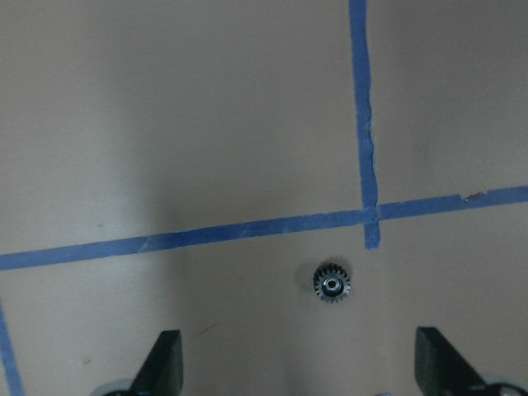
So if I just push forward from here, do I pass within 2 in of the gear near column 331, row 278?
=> Yep
